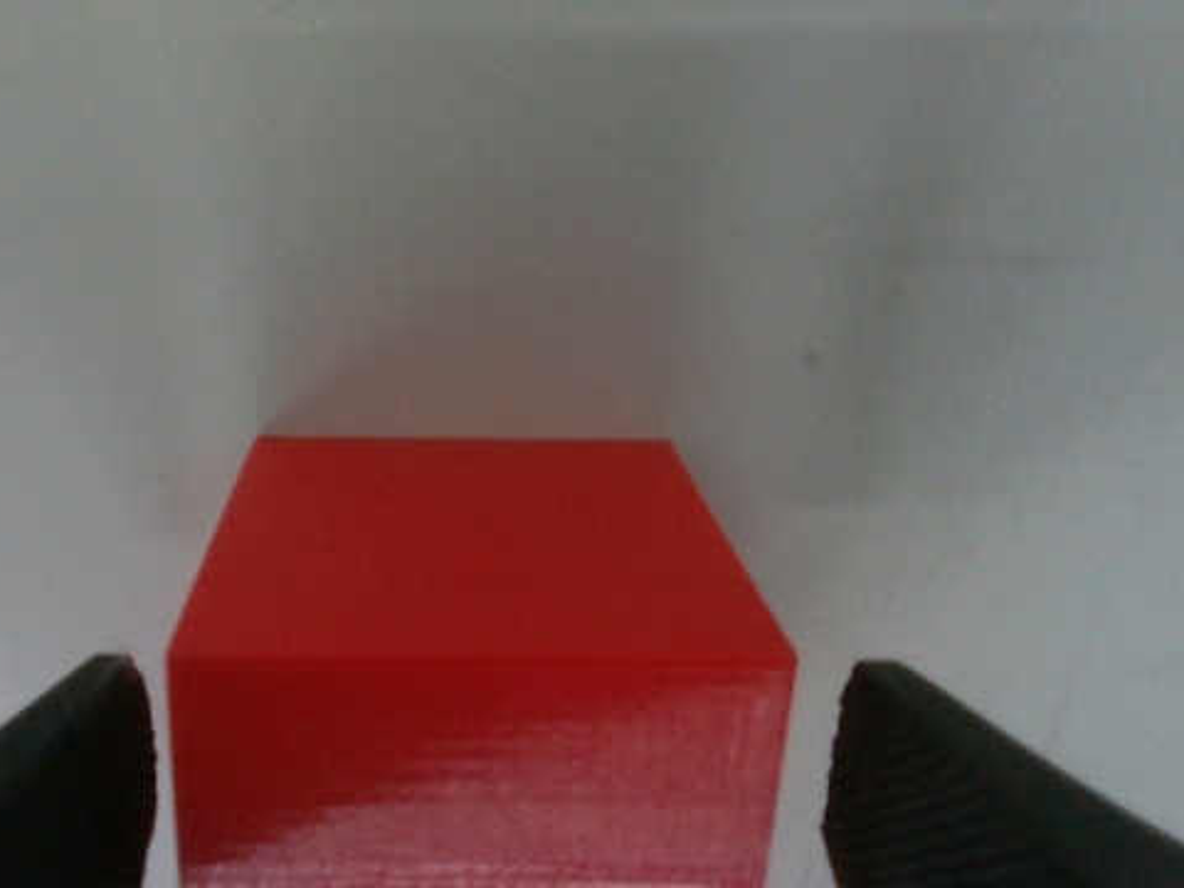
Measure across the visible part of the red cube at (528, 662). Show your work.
Real size ~ 5.4 cm
Opposite edges: (168, 662), (795, 662)
Size in pixels = 795 - 168 = 627 px
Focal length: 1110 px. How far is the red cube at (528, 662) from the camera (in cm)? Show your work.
Depth = focal length * real size / size in pixels = 1110 * 5.4 / 627 = 9.6 cm
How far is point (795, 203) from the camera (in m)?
0.132
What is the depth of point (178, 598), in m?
0.150
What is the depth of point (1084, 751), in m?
0.155
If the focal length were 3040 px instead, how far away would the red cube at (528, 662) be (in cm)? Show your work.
Depth = focal length * real size / size in pixels = 3040 * 5.4 / 627 = 26.2 cm
